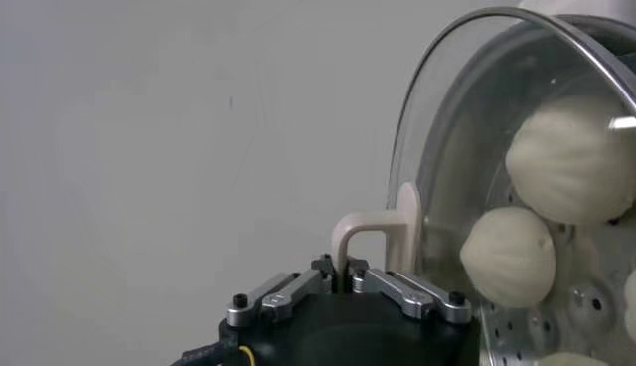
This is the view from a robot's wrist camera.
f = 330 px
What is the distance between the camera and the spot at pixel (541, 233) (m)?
0.229 m
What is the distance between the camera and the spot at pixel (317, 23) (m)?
0.472 m
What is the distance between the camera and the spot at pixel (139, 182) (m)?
0.497 m
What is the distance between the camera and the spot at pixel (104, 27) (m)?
0.473 m
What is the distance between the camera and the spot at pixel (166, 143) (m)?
0.491 m
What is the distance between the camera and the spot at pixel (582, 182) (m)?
0.169 m
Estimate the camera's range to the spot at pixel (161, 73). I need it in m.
0.481 m
